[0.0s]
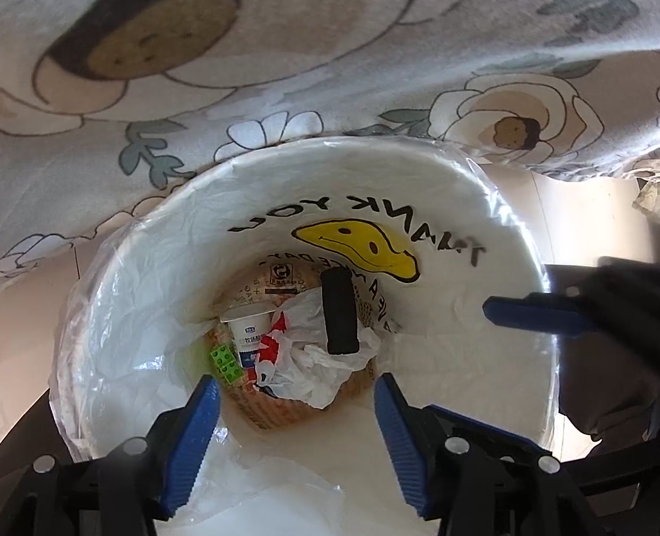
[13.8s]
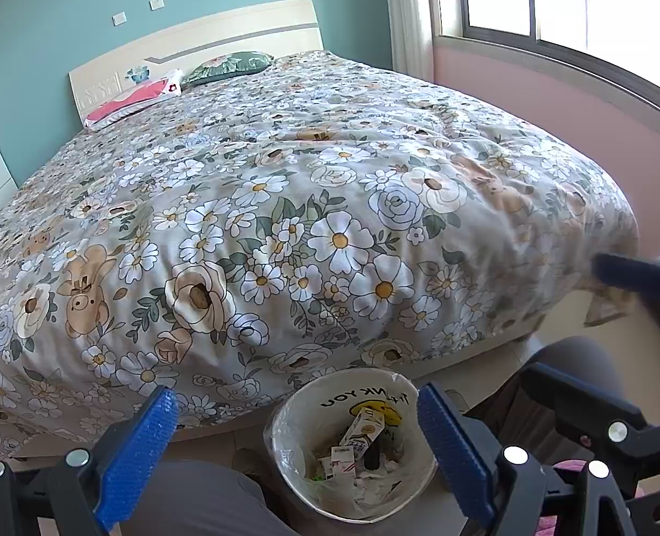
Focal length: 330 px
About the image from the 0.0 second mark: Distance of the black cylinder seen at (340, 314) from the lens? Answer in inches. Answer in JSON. {"estimate_in": 12.9}
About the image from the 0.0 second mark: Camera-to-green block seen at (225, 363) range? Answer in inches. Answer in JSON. {"estimate_in": 13.6}
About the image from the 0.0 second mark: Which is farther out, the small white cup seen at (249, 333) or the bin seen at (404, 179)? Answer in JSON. {"estimate": "small white cup"}
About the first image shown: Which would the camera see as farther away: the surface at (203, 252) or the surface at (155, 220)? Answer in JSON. {"estimate": "surface at (203, 252)"}
